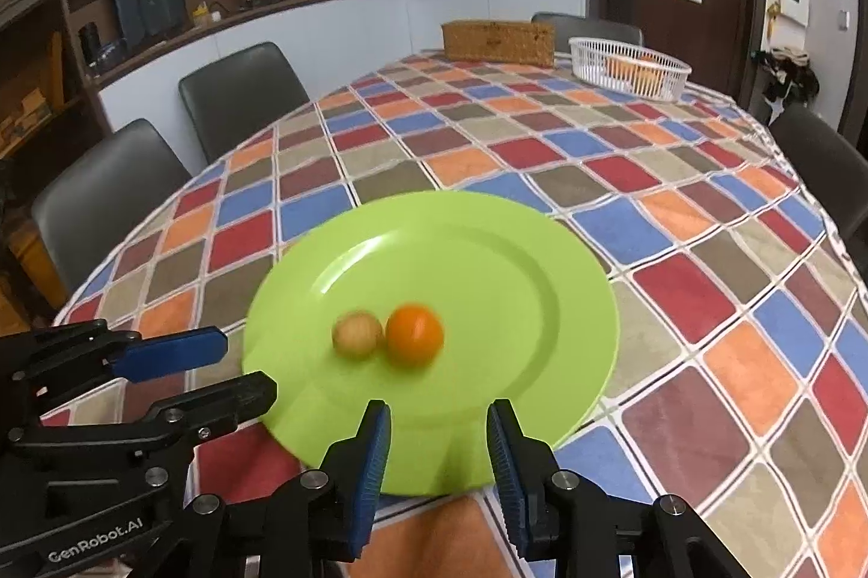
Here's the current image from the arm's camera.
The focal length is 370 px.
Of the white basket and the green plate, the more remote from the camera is the white basket.
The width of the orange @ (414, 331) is 2.9 cm.
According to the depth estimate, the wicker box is 66.1 cm from the camera.
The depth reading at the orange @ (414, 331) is 18.3 cm.
